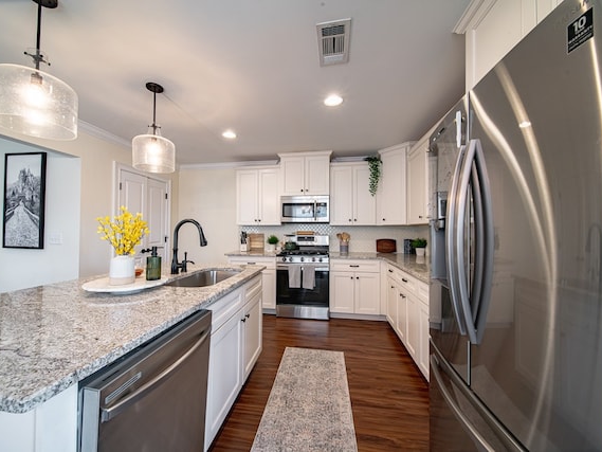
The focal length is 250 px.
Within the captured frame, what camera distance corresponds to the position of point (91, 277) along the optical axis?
1.67 meters

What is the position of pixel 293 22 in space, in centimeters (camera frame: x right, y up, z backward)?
(-5, 118, -146)

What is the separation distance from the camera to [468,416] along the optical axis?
95 cm

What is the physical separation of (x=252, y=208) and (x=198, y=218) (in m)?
1.26

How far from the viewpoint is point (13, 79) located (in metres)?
1.09

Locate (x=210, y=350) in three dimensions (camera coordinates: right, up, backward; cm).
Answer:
(-50, -69, -136)

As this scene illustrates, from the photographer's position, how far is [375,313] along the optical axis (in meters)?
3.58

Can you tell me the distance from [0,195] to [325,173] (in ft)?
13.8

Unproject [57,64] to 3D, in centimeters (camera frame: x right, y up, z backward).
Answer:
(-179, 119, -178)

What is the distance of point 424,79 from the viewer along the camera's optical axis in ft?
6.72

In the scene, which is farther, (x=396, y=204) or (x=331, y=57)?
(x=396, y=204)

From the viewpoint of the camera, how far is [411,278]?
8.22 ft

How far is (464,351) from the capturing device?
3.31 feet

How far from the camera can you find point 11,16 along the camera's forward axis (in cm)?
138

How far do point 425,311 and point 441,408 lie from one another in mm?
997

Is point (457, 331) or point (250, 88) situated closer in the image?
point (457, 331)

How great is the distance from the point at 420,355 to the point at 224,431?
5.43 ft

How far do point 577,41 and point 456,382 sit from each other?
115cm

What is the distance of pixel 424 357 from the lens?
84.0 inches

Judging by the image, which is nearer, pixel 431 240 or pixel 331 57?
pixel 431 240

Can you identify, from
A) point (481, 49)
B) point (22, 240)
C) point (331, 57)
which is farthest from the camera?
point (22, 240)

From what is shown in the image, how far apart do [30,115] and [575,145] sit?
2.01 metres

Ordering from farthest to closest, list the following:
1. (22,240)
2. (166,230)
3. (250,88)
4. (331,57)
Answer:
(166,230) > (22,240) > (250,88) > (331,57)
